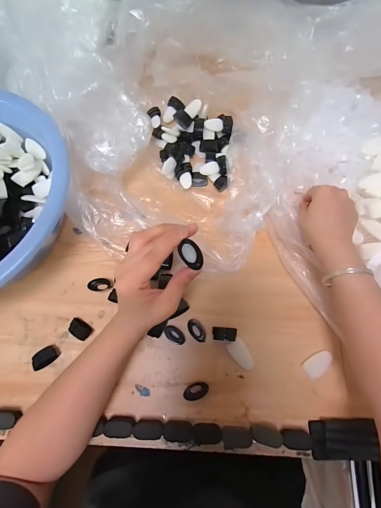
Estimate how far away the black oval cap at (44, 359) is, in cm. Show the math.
Opposite edges: (31, 365), (59, 349)
True size ≈ 4.4 cm
Apparent size = √((59 − 31)² + (365 − 349)²) = 32 px
Focal length ≈ 250 px
Depth = focal length × true size / apparent size = 250 × 4.4 / 32 = 34.4 cm
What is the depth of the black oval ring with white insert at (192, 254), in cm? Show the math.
Opposite edges: (181, 241), (201, 268)
True size ≈ 3.4 cm
Apparent size = √((201 − 181)² + (268 − 241)²) = 34 px
Depth = focal length × true size / apparent size = 250 × 3.4 / 34 = 25.0 cm
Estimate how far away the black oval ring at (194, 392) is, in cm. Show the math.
Opposite edges: (183, 395), (209, 387)
True size ≈ 3.7 cm
Apparent size = √((209 − 183)² + (395 − 387)²) = 27 px
Depth = focal length × true size / apparent size = 250 × 3.7 / 27 = 34.3 cm
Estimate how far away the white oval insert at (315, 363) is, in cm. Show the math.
Opposite edges: (305, 374), (331, 354)
True size ≈ 4.5 cm
Apparent size = √((331 − 305)² + (374 − 354)²) = 33 px
Depth = focal length × true size / apparent size = 250 × 4.5 / 33 = 34.1 cm
